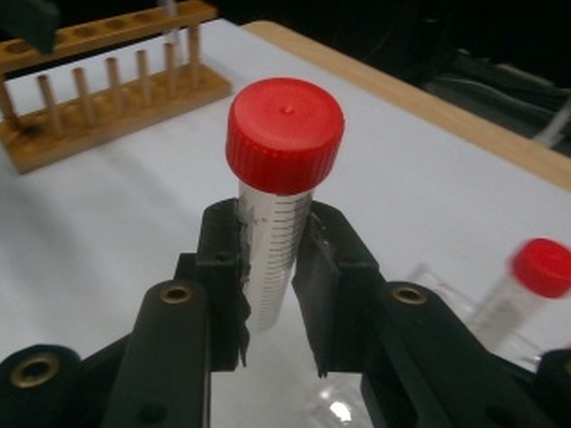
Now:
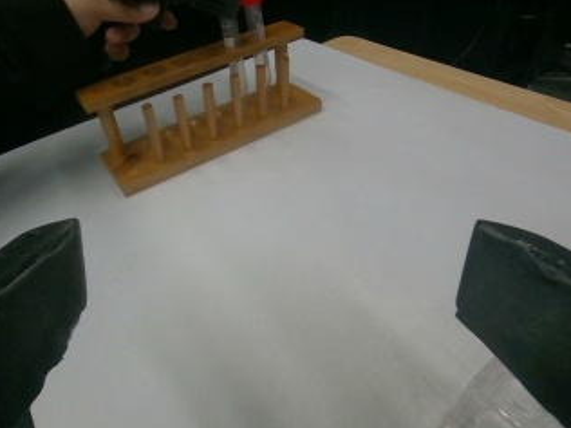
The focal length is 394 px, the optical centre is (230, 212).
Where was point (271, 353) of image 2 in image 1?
hidden
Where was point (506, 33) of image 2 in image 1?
[412, 33]
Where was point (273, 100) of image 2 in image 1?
[184, 80]
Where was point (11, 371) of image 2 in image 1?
on the gripper
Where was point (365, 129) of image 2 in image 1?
hidden
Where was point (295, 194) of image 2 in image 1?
[199, 177]
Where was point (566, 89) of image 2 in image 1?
[457, 90]
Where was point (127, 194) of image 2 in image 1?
[21, 171]
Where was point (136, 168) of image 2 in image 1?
[32, 145]
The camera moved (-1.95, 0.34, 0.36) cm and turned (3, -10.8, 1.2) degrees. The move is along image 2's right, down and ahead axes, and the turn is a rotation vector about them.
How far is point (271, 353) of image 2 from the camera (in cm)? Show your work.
Same point in image 1: hidden, so can't triangulate
Estimated depth ≈ 24.4 cm
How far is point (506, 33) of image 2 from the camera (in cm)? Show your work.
Same point in image 1: (412, 33)
Lens distortion: small
With the camera's turn undone = (412, 33) rotated by (-3, 10.8, -1.2) degrees = (502, 34)
Shift in x = 502 - 506 = -4 px, too small to triangulate
Estimated depth ≈ 132.4 cm
